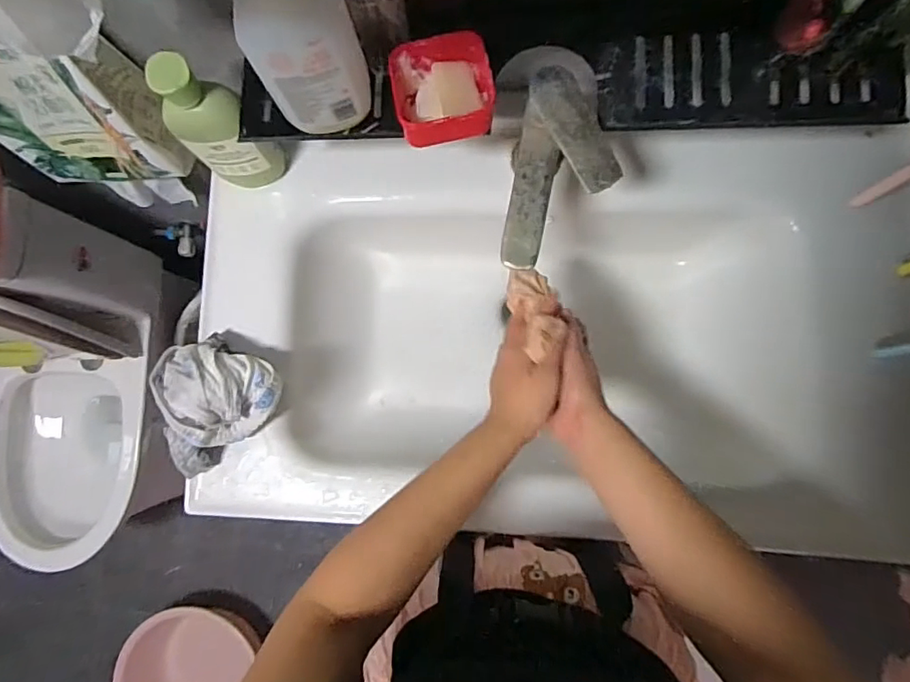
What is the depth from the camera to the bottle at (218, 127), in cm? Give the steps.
Opposite edges: (146, 59), (276, 181)
Actual size parallel to the image plane ~ 19.6 cm
Apparent size = sqrt((276 - 146)**2 + (181 - 59)**2) = 178 px
Focal length ~ 530 px
Distance = focal length * actual size / apparent size = 530 * 19.6 / 178 = 58.4 cm
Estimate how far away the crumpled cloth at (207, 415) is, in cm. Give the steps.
Opposite edges: (174, 345), (212, 467)
Actual size parallel to the image plane ~ 14.7 cm
Apparent size = sqrt((212 - 174)**2 + (467 - 345)**2) = 128 px
Distance = focal length * actual size / apparent size = 530 * 14.7 / 128 = 60.9 cm
